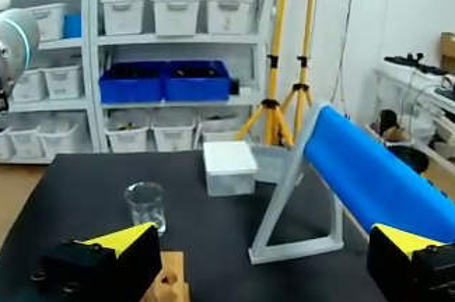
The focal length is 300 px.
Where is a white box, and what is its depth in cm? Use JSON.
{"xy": [230, 167], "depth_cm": 60.1}
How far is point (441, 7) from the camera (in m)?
2.679
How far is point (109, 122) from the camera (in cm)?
192.9
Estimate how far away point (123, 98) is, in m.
1.701
